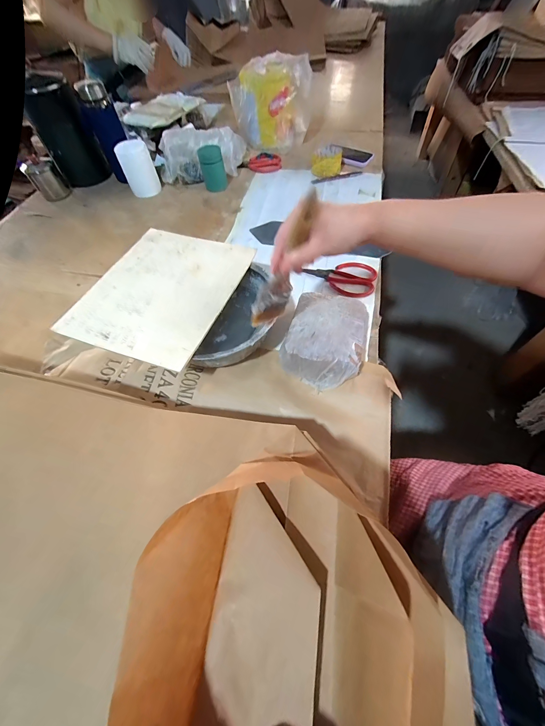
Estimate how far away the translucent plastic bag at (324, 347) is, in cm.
44.9
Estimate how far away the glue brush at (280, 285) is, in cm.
33.9
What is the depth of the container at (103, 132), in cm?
75.1
